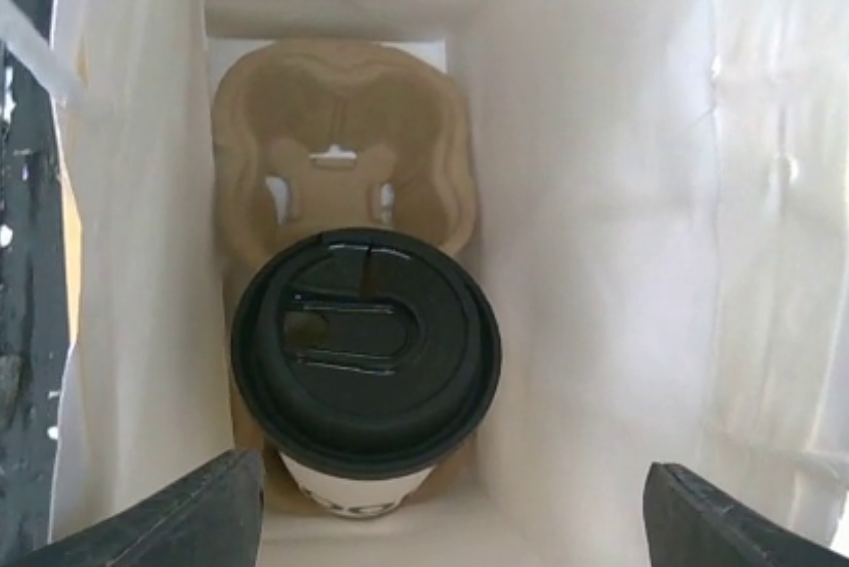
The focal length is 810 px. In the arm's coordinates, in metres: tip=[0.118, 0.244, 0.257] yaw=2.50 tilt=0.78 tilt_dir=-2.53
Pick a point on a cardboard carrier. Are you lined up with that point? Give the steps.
Cardboard carrier: at (343, 147)
Where the gripper would land if lowered vertically: (355, 395)
Gap right in the image ≈ 0.016 m
Gap up in the image ≈ 0.093 m
Image right, in the arm's axes = (cos(yaw), sin(yaw)) = (cos(2.50), sin(2.50)) = (-0.801, 0.598)
Image up, in the arm's axes = (-sin(yaw), cos(yaw)) = (-0.598, -0.801)
Move = gap right × image right + gap up × image up = 0.016 × (-0.801, 0.598) + 0.093 × (-0.598, -0.801) = (-0.068, -0.065) m
Goal = tip + move = (0.118, 0.244) + (-0.068, -0.065) = (0.050, 0.179) m
Length of the move = √((-0.068)² + (-0.065)²) = 0.094 m
Lined up (within 0.02 m)? 0.094 ≥ 0.02, so no
